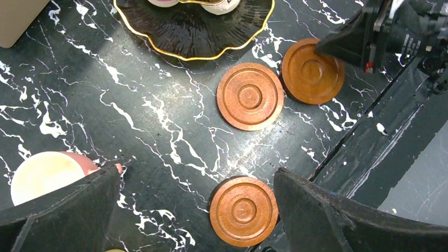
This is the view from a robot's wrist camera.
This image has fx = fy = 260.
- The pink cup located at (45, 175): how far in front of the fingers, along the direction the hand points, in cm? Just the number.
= 8.0
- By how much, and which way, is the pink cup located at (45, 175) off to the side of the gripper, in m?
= 0.181 to the left
